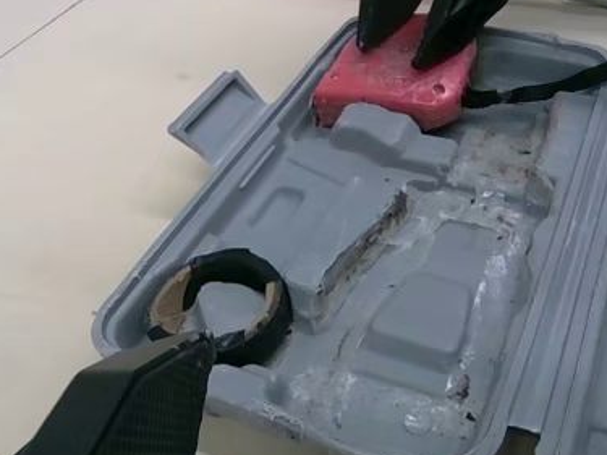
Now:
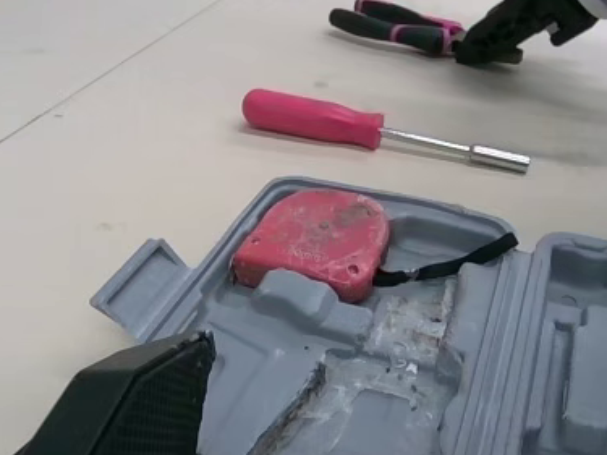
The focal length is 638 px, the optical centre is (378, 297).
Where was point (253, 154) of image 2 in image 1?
[331, 3]
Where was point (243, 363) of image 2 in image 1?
[322, 194]
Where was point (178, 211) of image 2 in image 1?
[255, 59]
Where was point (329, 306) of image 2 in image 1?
[410, 138]
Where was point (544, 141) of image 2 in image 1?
out of view
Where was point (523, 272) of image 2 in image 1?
out of view
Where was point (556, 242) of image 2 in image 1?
out of view
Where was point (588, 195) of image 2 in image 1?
out of view
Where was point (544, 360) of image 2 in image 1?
out of view
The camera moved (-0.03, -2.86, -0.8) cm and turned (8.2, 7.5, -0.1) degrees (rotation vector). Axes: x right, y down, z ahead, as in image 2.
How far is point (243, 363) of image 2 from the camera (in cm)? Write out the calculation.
Same point in image 1: (322, 194)
Lens distortion: small
Without the rotation = (322, 194) rotated by (-8.2, -7.5, 0.1) degrees = (238, 285)
Disparity in y = 285 - 363 = -78 px
Pixels from centre = 285 - 297 = -12 px
Depth = (focal length · move down - pixels from centre · move ahead) / disparity = (638 · (-2.86) - (-12) · (-0.8)) / (-78) = (-1824.68 - 9.6) / (-78) = -1834.28 / (-78) = 23.5 cm
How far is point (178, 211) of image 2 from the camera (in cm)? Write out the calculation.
Same point in image 1: (255, 59)
Lens distortion: small
Without the rotation = (255, 59) rotated by (-8.2, -7.5, 0.1) degrees = (173, 152)
Disparity in y = 152 - 211 = -59 px
Pixels from centre = 152 - 297 = -145 px
Depth = (focal length · move down - pixels from centre · move ahead) / disparity = (638 · (-2.86) - (-145) · (-0.8)) / (-59) = (-1824.68 - 116) / (-59) = -1940.68 / (-59) = 32.9 cm
